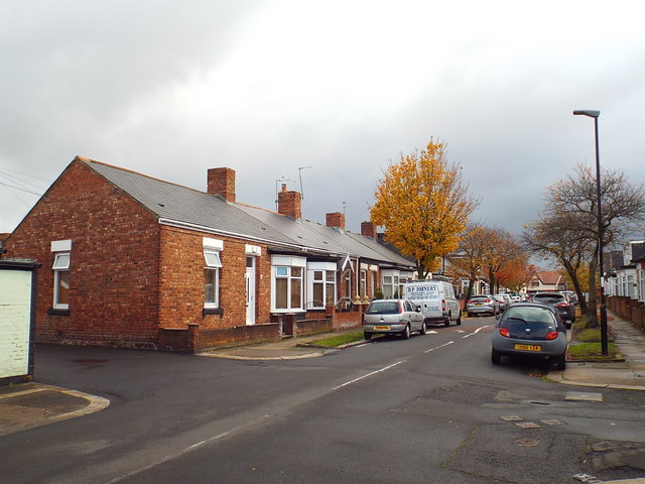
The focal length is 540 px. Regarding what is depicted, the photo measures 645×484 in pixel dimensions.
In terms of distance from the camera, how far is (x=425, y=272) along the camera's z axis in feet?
121

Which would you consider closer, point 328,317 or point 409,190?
point 328,317

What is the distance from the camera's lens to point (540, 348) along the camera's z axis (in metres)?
13.0

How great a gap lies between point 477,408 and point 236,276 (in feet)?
43.6

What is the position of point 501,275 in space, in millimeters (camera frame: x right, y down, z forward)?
(23604, 4455, 71750)

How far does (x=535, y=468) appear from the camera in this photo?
574 cm

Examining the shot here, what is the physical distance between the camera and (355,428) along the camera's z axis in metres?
7.34

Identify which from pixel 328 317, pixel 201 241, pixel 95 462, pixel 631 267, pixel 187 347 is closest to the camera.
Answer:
pixel 95 462

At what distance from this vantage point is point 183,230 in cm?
1812

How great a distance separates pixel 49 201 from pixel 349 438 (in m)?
17.7

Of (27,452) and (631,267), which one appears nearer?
(27,452)

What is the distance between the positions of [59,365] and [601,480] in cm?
1242

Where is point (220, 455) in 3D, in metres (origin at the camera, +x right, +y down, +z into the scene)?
(-1.15, 2.39, 6.09)

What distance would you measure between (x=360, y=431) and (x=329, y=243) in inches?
977

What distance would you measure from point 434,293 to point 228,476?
22914 mm

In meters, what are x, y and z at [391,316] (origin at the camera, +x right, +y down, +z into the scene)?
(2.65, 2.84, 20.86)

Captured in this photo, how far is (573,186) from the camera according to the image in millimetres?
21531

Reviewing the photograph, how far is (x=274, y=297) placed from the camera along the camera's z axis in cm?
2331

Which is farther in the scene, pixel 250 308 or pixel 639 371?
pixel 250 308

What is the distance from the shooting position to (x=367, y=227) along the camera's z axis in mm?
49219

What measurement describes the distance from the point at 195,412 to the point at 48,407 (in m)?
2.58

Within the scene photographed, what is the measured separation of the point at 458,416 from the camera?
26.5ft

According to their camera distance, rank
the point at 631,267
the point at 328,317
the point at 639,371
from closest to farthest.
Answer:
the point at 639,371
the point at 328,317
the point at 631,267
